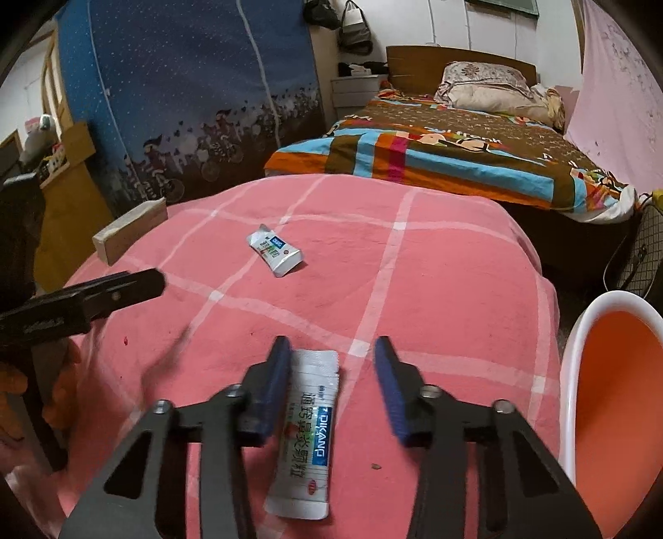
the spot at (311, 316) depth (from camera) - 141 millimetres.
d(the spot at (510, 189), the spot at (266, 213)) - 554 millimetres.
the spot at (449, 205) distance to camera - 199 millimetres.
